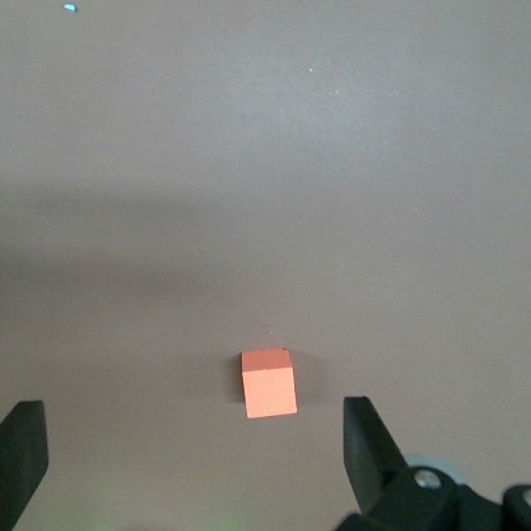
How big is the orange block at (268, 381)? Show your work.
Physical size ≈ 7.9 cm
Edges: (265, 350), (272, 416)
Size in the image = √((272 - 265)² + (416 - 350)²) = 66 px
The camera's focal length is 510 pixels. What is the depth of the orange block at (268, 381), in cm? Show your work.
Depth = focal length × physical size / size in the image = 510 × 7.9 / 66 = 61.0 cm
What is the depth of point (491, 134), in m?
0.611
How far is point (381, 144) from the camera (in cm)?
61.2
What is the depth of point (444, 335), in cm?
65.1
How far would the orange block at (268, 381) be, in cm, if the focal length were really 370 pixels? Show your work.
Depth = focal length × physical size / size in the image = 370 × 7.9 / 66 = 44.3 cm
